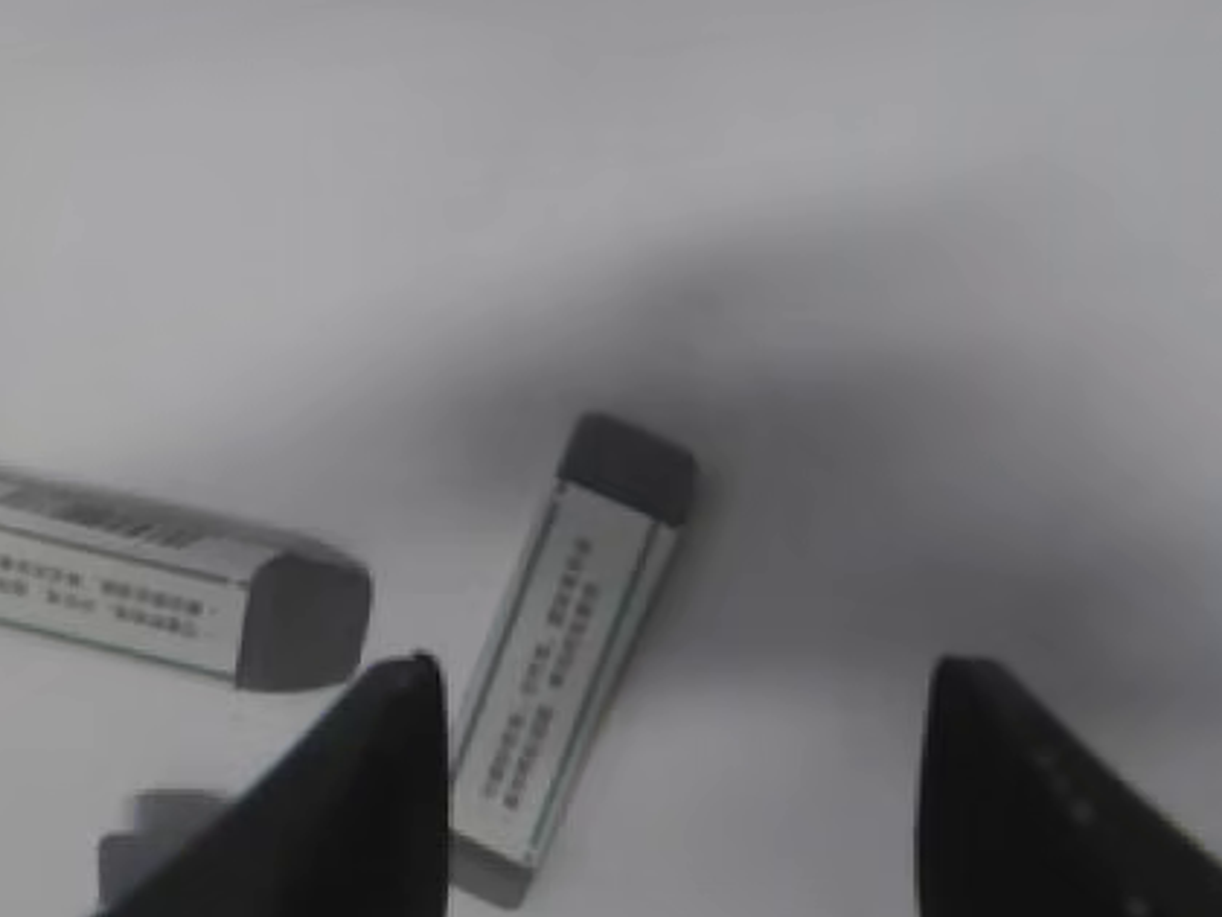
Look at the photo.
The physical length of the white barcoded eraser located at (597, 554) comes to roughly 6 centimetres.
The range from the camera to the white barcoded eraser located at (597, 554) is 17 centimetres.
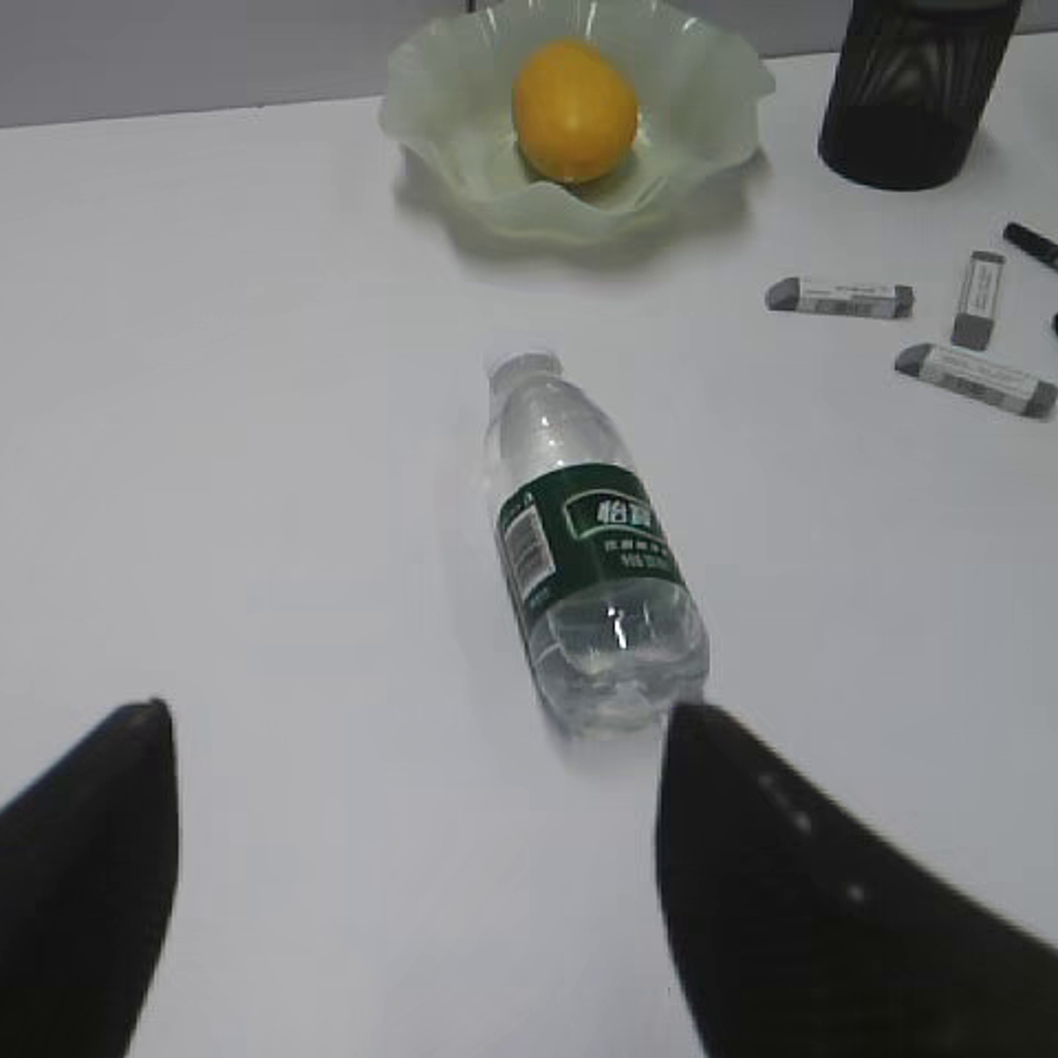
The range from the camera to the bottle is 36 centimetres.
